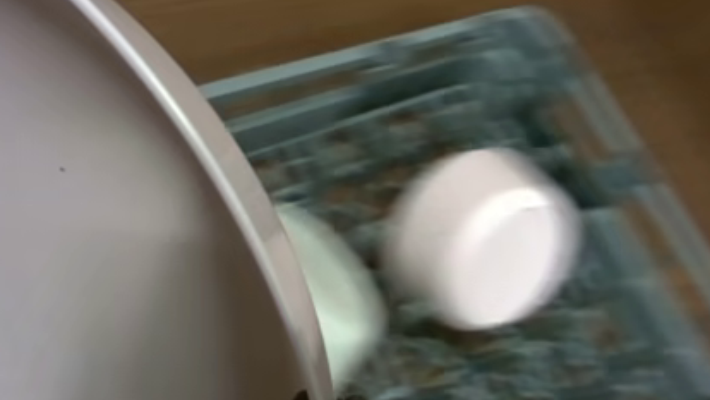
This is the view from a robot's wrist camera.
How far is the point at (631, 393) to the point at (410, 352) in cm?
16.9
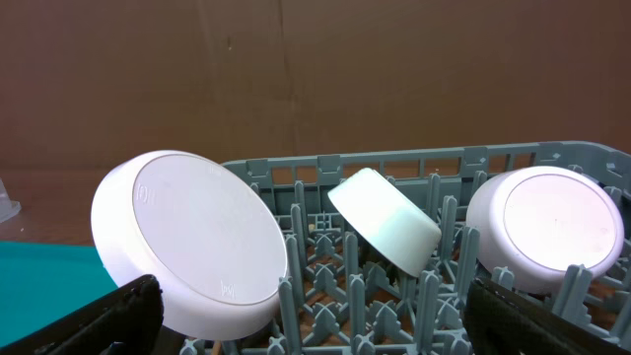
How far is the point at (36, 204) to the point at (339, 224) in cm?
56.7
